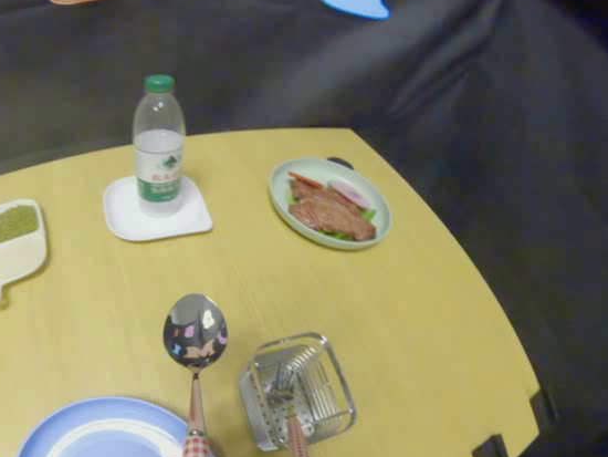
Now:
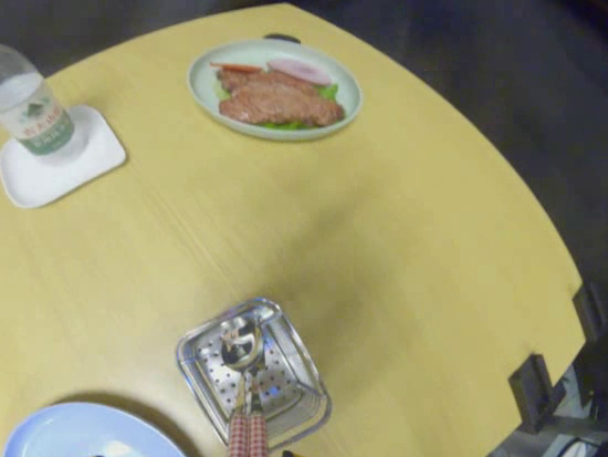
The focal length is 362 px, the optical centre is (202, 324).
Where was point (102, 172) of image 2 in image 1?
[189, 232]
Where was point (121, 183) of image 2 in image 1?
[202, 245]
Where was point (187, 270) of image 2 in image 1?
[241, 322]
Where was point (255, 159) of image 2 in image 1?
[306, 255]
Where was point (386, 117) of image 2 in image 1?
[405, 243]
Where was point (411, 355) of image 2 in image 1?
[398, 418]
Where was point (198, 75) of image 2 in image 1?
[277, 179]
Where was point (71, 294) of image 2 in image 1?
[140, 317]
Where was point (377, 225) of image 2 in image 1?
[385, 319]
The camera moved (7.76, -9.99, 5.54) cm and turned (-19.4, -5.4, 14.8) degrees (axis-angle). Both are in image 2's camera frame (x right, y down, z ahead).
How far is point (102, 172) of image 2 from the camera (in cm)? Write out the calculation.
Same point in image 1: (189, 232)
Lens distortion: too large to triangulate
Estimated depth ≈ 34.7 cm
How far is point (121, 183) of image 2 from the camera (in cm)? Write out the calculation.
Same point in image 1: (202, 245)
Lens distortion: too large to triangulate
Estimated depth ≈ 35.2 cm
